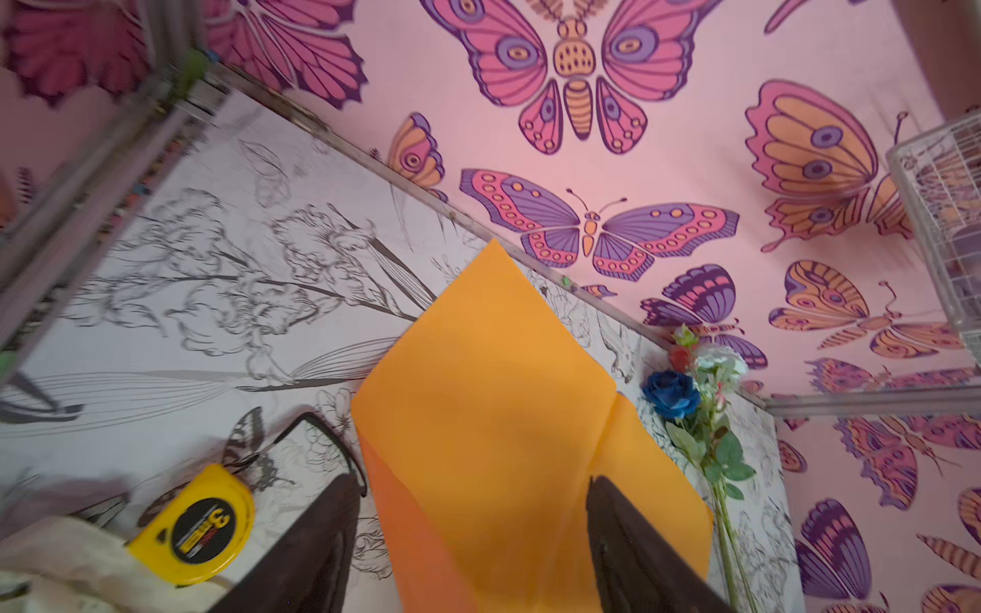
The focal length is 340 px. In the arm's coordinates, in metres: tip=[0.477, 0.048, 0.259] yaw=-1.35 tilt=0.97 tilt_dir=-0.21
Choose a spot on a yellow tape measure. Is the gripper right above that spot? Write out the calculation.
Yellow tape measure: at (195, 537)
Where the gripper would land: (313, 466)
Error right in the picture ≈ -0.069 m
Error up in the picture ≈ -0.037 m
Picture right, in the arm's axes = (cos(yaw), sin(yaw)) = (cos(-1.35), sin(-1.35)) = (0.219, -0.976)
Picture up, in the arm's axes = (-sin(yaw), cos(yaw)) = (0.976, 0.219)
Move = error right × picture right + error up × picture up = -0.069 × (0.219, -0.976) + (-0.037) × (0.976, 0.219) = (-0.051, 0.059) m
New position = tip + move = (0.477, 0.048) + (-0.051, 0.059) = (0.426, 0.107) m
Distance to move = √((-0.051)² + 0.059²) = 0.078 m
Lined up (within 0.02 m)? 0.078 ≥ 0.02, so no
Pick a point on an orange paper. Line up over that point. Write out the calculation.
Orange paper: at (492, 416)
Where the gripper would land: (313, 466)
Error right in the picture ≈ 0.182 m
Error up in the picture ≈ 0.043 m
Picture right, in the arm's axes = (cos(yaw), sin(yaw)) = (cos(-1.35), sin(-1.35)) = (0.219, -0.976)
Picture up, in the arm's axes = (-sin(yaw), cos(yaw)) = (0.976, 0.219)
Move = error right × picture right + error up × picture up = 0.182 × (0.219, -0.976) + 0.043 × (0.976, 0.219) = (0.082, -0.168) m
New position = tip + move = (0.477, 0.048) + (0.082, -0.168) = (0.559, -0.120) m
Distance to move = √(0.082² + (-0.168)²) = 0.187 m
Lined up to begin with (within 0.02 m)? 0.187 ≥ 0.02, so no
